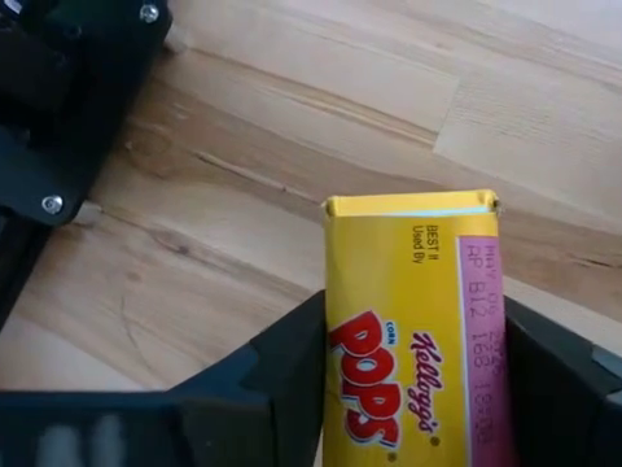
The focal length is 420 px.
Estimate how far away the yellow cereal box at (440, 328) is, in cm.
8.4
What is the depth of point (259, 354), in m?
0.069
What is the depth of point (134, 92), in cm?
21.2
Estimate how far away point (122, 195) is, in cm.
22.7
